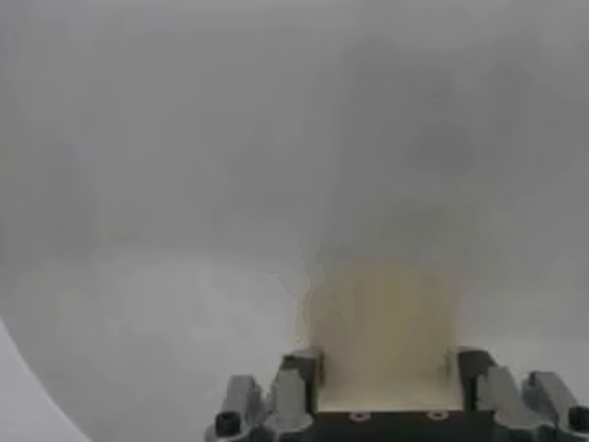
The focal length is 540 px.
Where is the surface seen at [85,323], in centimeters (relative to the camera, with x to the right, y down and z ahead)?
(-8.6, 4.3, 23.4)

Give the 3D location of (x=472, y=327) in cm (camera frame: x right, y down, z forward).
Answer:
(8.2, 4.9, 23.8)

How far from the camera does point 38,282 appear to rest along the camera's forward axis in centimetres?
23.1

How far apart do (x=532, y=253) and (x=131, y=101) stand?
18.6cm

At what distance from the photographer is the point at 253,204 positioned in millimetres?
233

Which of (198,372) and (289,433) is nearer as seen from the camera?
(289,433)

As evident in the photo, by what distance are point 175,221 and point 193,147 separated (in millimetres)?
32

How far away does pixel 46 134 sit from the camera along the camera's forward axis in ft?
0.75

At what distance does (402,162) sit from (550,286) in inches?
3.61

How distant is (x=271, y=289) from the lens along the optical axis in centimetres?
23.6

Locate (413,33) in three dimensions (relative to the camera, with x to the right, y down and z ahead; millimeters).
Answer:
(51, -80, 228)

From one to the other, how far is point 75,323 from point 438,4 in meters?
0.20

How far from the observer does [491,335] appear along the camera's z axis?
0.24m

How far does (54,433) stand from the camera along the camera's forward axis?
0.795ft

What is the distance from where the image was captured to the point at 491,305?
0.24m

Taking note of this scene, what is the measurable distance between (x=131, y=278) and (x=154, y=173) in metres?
0.04

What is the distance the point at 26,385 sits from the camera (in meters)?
0.24

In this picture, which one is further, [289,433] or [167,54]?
[167,54]

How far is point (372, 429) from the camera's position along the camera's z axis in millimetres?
156

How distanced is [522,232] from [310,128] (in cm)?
10.7

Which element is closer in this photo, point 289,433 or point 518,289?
point 289,433
